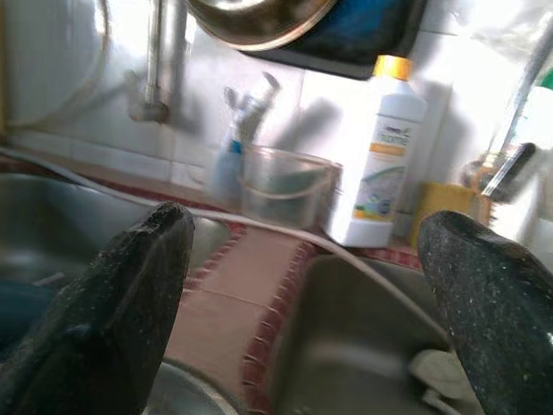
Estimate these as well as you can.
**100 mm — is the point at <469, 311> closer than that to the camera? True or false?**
true

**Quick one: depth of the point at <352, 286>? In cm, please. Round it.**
45

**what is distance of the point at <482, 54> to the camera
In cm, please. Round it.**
45

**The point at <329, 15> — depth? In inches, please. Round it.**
17

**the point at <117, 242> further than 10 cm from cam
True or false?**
false

